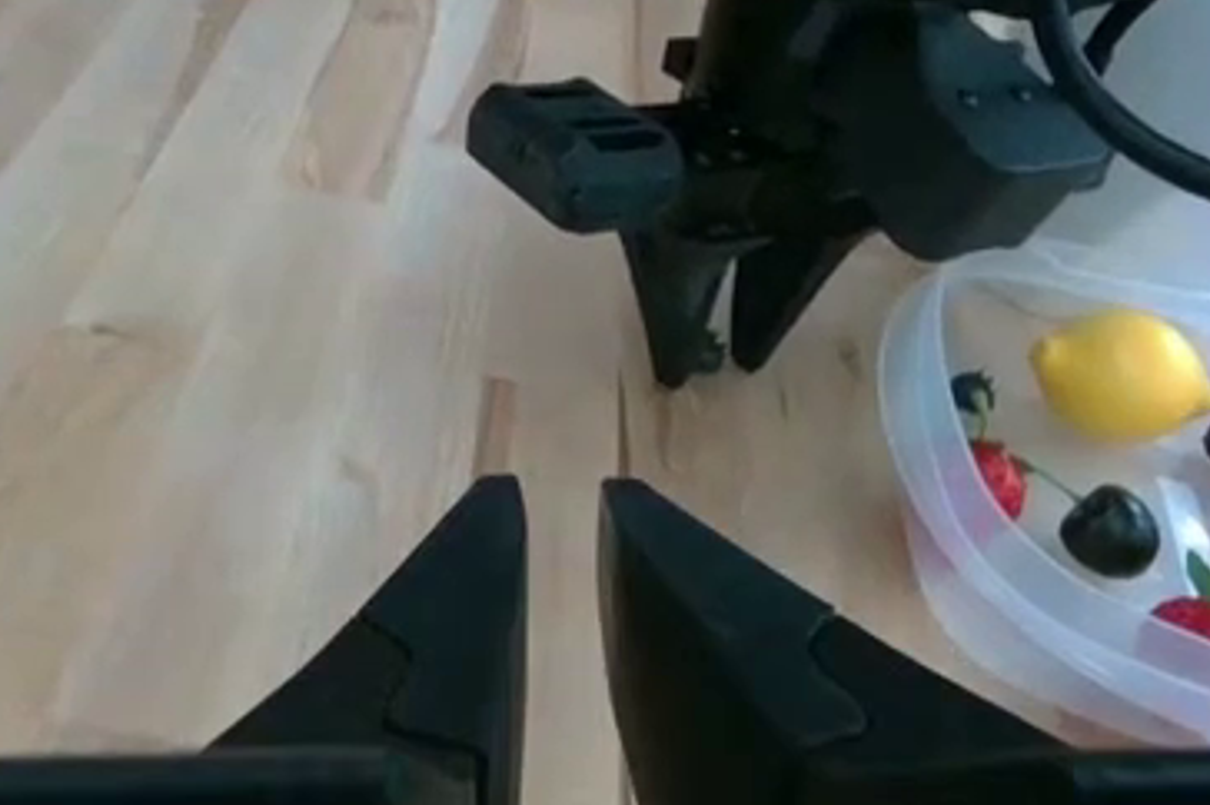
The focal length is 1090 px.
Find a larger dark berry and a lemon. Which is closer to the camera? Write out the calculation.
Larger dark berry: pixel (1111, 537), depth ≈ 31.1 cm
Lemon: pixel (1121, 370), depth ≈ 35.0 cm
Depths: 31.1 < 35.0
Closer: larger dark berry
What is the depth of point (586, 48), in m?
0.521
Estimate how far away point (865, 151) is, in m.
0.255
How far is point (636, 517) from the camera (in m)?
0.097
